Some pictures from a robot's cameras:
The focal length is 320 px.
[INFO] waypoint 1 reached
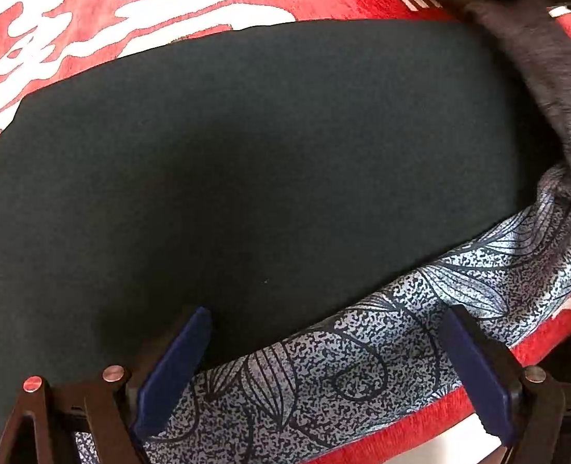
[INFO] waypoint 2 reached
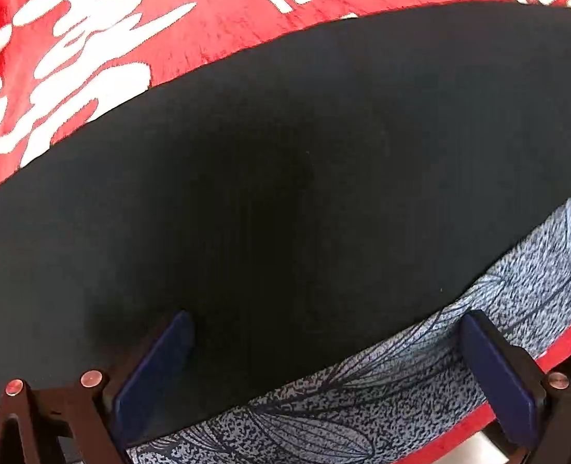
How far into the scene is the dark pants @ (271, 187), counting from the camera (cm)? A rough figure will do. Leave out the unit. 12
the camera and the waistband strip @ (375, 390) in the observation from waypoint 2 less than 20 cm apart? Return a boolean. true
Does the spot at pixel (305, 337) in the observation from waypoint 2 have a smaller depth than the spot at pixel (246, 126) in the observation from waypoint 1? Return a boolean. true
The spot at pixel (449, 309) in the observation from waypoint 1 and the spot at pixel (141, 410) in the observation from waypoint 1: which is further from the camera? spot at pixel (449, 309) in the observation from waypoint 1
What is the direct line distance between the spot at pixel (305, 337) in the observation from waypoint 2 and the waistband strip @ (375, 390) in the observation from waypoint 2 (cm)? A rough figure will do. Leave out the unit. 3
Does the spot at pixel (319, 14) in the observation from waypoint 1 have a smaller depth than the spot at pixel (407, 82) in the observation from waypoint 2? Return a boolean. false
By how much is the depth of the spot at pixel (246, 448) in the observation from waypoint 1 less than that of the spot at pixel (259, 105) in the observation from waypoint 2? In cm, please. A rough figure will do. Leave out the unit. 2
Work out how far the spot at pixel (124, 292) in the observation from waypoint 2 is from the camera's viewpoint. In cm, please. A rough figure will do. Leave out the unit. 11
